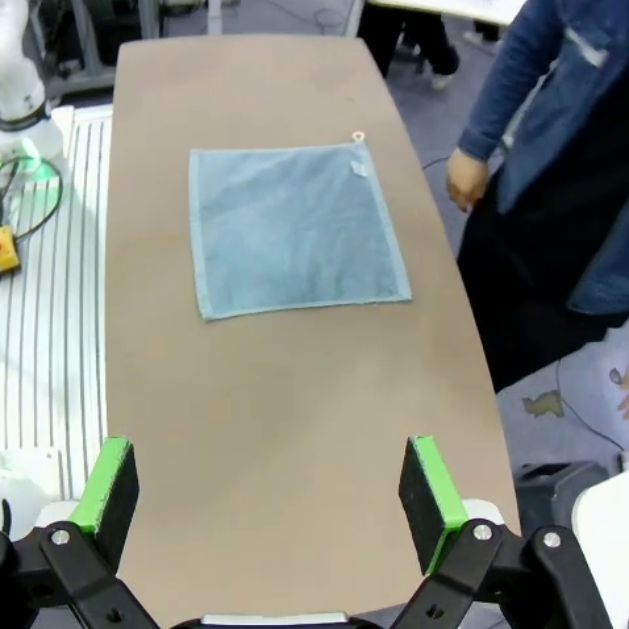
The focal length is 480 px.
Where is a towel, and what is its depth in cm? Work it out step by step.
Position in the image: (298, 230)
Edges: (190, 236), (388, 216)
Span in the image = sqrt((388 - 190)**2 + (236 - 216)**2) = 199 px
Physical span ~ 34.9 cm
Distance from the camera = focal length * physical span / span in the image = 480 * 34.9 / 199 = 84.2 cm
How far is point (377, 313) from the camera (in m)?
0.741
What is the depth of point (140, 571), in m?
0.571
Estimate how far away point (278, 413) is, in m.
0.669
